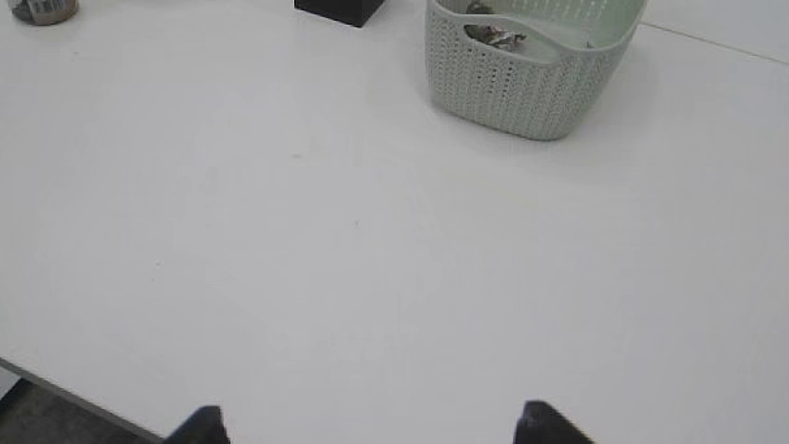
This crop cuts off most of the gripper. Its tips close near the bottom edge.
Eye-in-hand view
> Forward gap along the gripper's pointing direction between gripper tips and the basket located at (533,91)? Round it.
15 in
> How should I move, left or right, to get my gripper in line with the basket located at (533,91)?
Right
